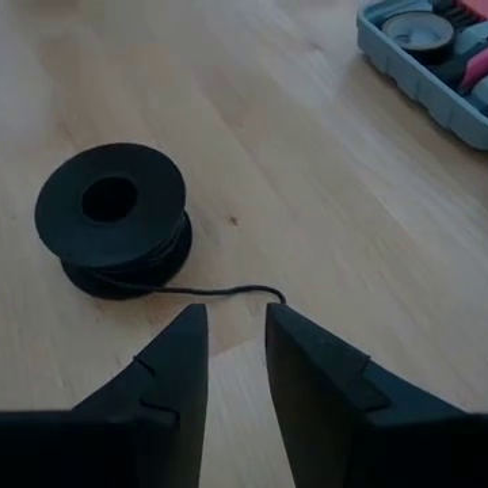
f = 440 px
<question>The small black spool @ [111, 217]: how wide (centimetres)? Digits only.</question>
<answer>6.1</answer>
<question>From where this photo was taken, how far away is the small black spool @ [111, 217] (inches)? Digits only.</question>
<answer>7.8</answer>
